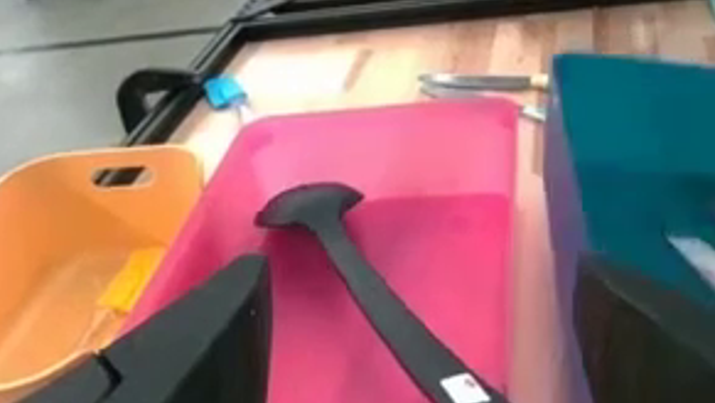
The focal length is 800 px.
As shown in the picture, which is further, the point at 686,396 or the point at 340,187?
the point at 340,187

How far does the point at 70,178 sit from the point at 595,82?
349mm

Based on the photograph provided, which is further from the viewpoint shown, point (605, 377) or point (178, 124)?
point (178, 124)

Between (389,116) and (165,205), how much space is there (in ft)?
0.53

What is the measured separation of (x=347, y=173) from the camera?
0.54 metres

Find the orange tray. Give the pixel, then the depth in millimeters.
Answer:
[15, 303], 504 millimeters

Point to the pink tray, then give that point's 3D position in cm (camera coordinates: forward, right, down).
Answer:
(406,202), at (52.4, 3.2, 0.0)

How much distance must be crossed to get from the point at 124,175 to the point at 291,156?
0.11 metres

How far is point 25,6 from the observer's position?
3762 millimetres

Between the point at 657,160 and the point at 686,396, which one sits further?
the point at 657,160

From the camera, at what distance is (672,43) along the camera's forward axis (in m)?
0.68

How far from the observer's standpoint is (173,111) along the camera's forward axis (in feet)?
2.40

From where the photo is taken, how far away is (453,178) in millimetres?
523

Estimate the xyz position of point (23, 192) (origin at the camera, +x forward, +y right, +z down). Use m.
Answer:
(0.525, -0.221, -0.006)

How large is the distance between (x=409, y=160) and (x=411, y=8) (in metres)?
0.34

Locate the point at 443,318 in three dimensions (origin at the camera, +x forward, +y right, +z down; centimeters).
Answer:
(43.5, 4.6, 6.2)

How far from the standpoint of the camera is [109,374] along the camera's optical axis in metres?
0.07

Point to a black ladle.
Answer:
(396, 325)

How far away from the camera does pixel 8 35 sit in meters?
3.48

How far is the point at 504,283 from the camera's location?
0.43 meters
